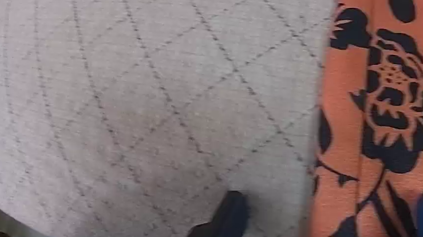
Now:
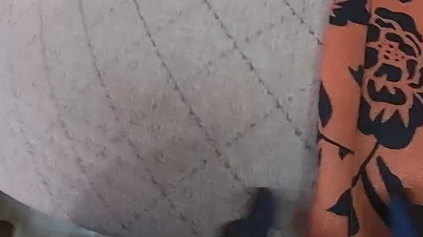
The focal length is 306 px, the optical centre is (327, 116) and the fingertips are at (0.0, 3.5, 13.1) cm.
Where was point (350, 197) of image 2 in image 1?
[354, 224]
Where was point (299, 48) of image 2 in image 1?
[300, 71]
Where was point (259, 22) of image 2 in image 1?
[259, 44]
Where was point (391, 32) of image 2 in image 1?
[393, 54]
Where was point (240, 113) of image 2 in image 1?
[240, 138]
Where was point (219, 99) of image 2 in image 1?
[218, 124]
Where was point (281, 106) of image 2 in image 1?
[283, 131]
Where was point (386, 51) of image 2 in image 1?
[388, 74]
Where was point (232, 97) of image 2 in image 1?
[232, 122]
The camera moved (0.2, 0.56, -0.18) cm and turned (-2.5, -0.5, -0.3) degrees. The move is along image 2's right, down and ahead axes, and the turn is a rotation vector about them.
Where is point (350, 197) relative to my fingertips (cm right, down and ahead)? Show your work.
Match in image 1: (354, 224)
Lens distortion: too large to triangulate
Estimated depth ≈ 12.1 cm
Right of the camera = (x − centre x) × depth ÷ focal length = (350 − 327) × 12.1 ÷ 306 = 0.9 cm
Down from the camera = (y − centre y) × depth ÷ focal length = (197 − 116) × 12.1 ÷ 306 = 3.2 cm
Offset = (right, down, depth) − fingertips = (0.9, 3.2, 12.1) − (0.0, 3.5, 13.1) = (0.9, -0.3, -1.0) cm
Between the fingers? yes
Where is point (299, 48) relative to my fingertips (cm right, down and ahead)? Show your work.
Match in image 1: (300, 71)
Lens distortion: small
With the camera's turn undone = (300, 71) rotated by (2.5, 0.5, 0.3) degrees = (303, 57)
Disparity in y = 57 − 48 = 9 px, too small to triangulate
Estimated depth ≈ 15.0 cm
Right of the camera = (x − centre x) × depth ÷ focal length = (299 − 327) × 15.0 ÷ 306 = -1.4 cm
Down from the camera = (y − centre y) × depth ÷ focal length = (48 − 116) × 15.0 ÷ 306 = -3.3 cm
Offset = (right, down, depth) − fingertips = (-1.4, -3.3, 15.0) − (0.0, 3.5, 13.1) = (-1.4, -6.8, 1.9) cm
Between the fingers? no
